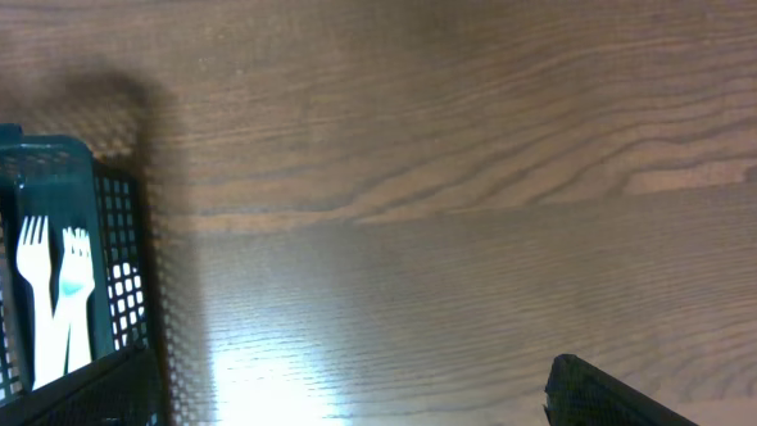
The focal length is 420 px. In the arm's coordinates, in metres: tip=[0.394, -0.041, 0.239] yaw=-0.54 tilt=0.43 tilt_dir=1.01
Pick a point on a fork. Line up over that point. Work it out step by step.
Fork: at (32, 245)
Where the gripper would land: (348, 270)
Gap right in the picture ≈ -0.256 m
Gap up in the picture ≈ 0.019 m
Picture right, in the arm's axes = (cos(yaw), sin(yaw)) = (cos(-0.54), sin(-0.54)) = (0.858, -0.514)
Picture up, in the arm's axes = (-sin(yaw), cos(yaw)) = (0.514, 0.858)
Move = gap right × picture right + gap up × picture up = -0.256 × (0.858, -0.514) + 0.019 × (0.514, 0.858) = (-0.210, 0.148) m
Target = tip + move = (0.394, -0.041) + (-0.210, 0.148) = (0.184, 0.107) m
Distance to move = √((-0.210)² + 0.148²) = 0.257 m
Lined up before the move (within 0.02 m)? 0.257 ≥ 0.02, so no
